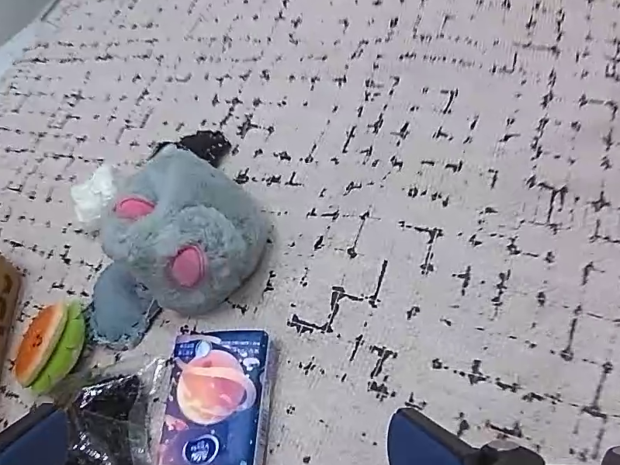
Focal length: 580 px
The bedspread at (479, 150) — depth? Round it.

11 inches, roughly.

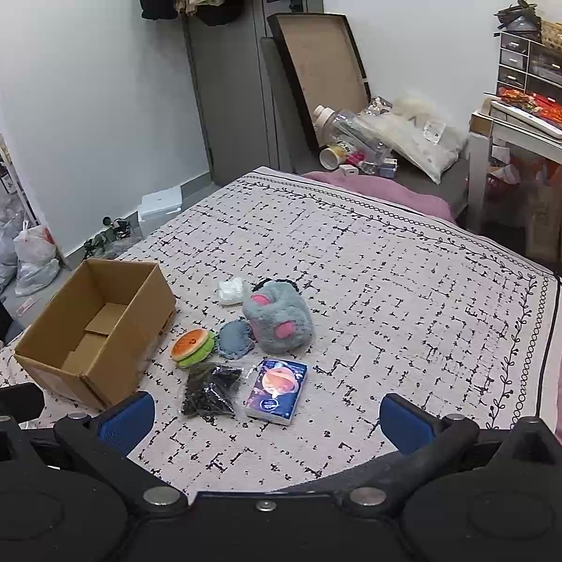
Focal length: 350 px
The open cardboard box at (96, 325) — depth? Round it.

20 inches, roughly.

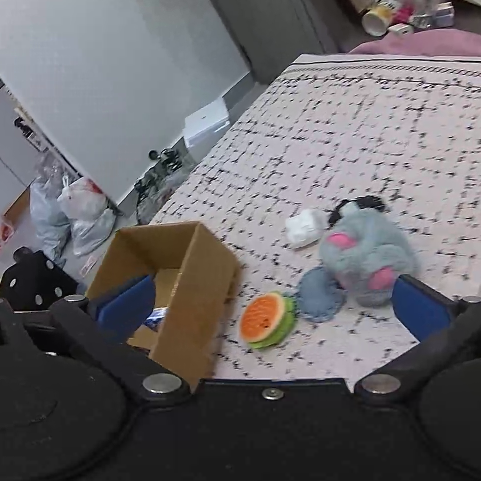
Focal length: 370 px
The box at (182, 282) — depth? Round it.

14 inches, roughly.

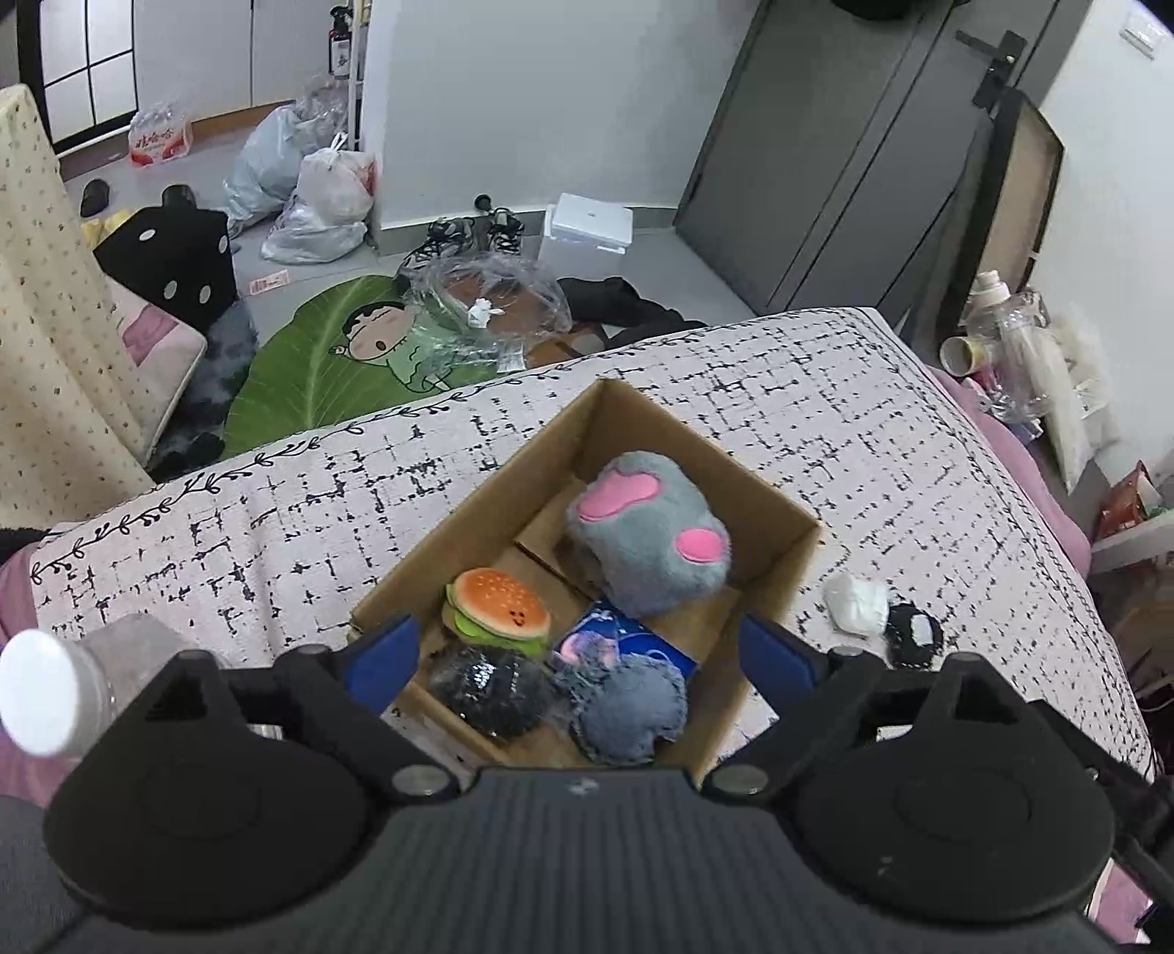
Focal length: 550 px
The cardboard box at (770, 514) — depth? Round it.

12 inches, roughly.

